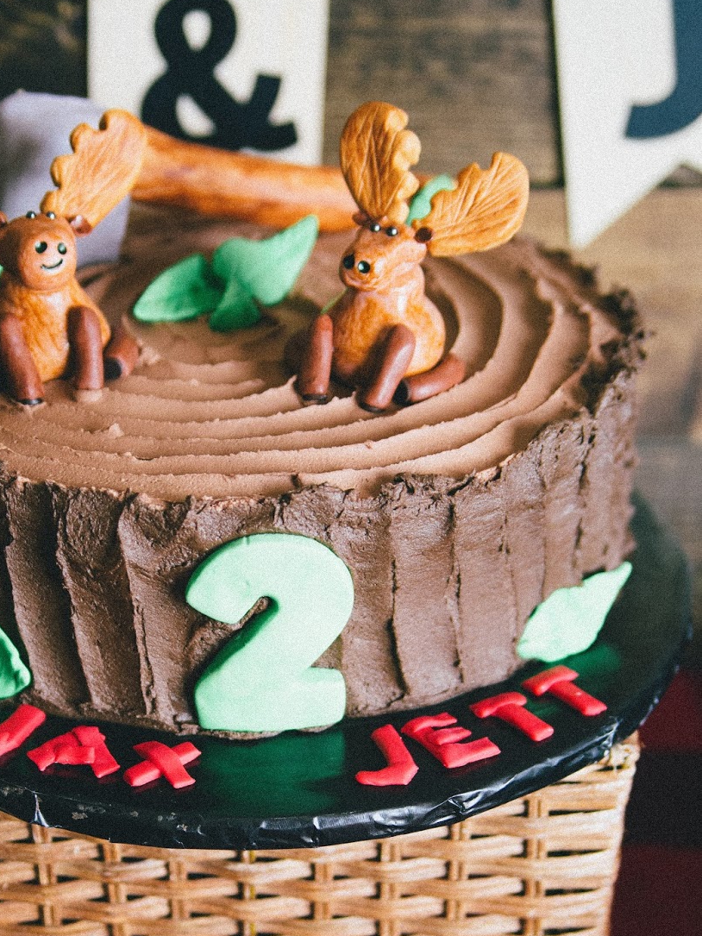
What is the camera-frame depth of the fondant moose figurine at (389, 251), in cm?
68.0
